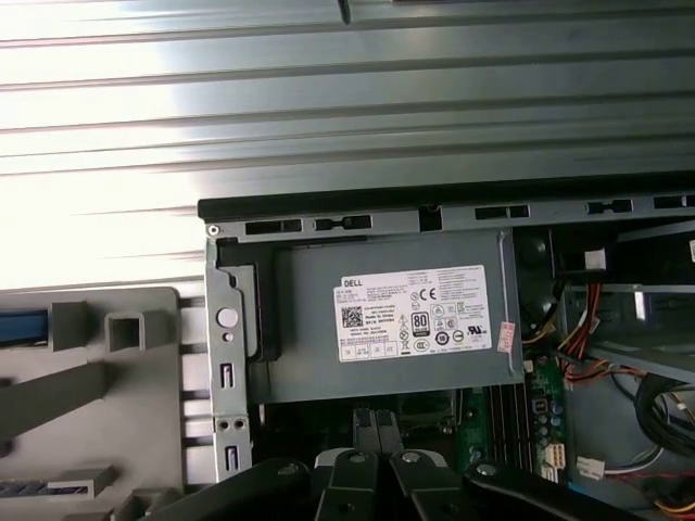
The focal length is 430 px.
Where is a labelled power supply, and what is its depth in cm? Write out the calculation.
Position in the image: (391, 326)
Edge pixels: (241, 312), (515, 291)
Span in the image = √((515 − 241)² + (312 − 291)²) = 275 px
Physical span ≈ 13.6 cm
Distance from the camera = focal length × physical span / span in the image = 430 × 13.6 / 275 = 21.3 cm
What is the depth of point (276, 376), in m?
0.212
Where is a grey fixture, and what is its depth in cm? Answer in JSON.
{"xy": [119, 369], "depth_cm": 36.1}
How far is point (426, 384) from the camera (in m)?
0.215
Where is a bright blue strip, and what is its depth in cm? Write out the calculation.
Position in the image: (22, 326)
Edge pixels: (22, 312), (25, 343)
Span in the image = √((25 − 22)² + (343 − 312)²) = 31 px
Physical span ≈ 2.3 cm
Distance from the camera = focal length × physical span / span in the image = 430 × 2.3 / 31 = 31.9 cm
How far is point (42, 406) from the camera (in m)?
0.281
